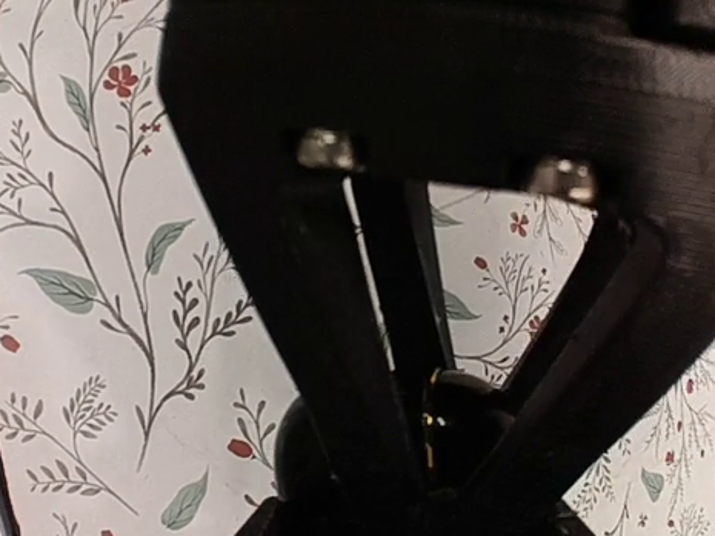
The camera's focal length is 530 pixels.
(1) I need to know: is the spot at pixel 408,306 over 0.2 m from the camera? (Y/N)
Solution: N
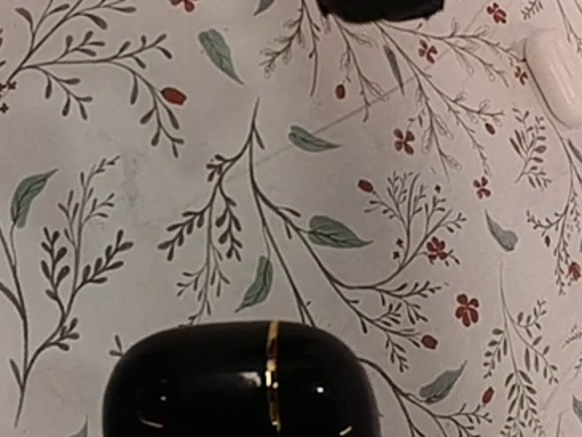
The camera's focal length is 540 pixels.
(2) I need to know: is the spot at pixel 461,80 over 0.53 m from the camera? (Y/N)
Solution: N
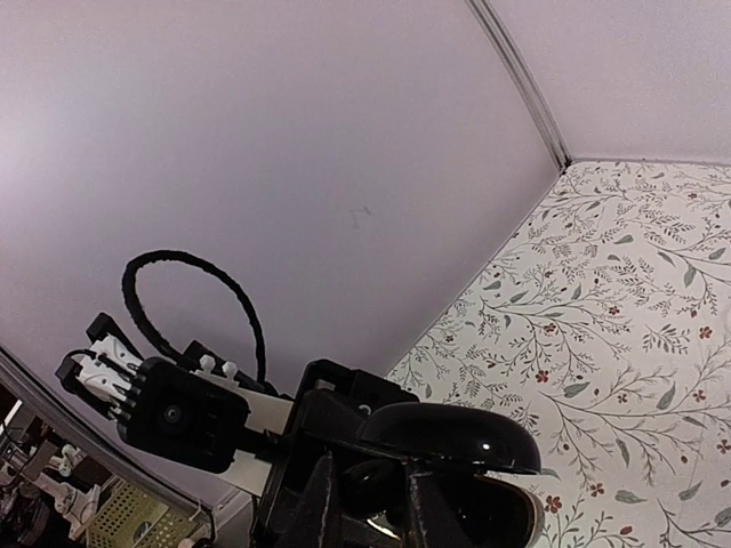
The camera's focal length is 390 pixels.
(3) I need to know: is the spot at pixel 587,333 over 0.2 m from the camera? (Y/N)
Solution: Y
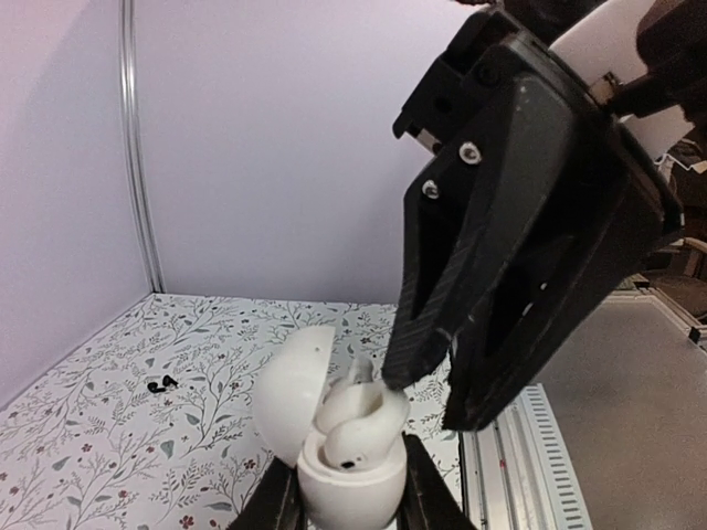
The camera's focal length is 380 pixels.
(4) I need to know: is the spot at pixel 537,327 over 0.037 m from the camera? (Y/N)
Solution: Y
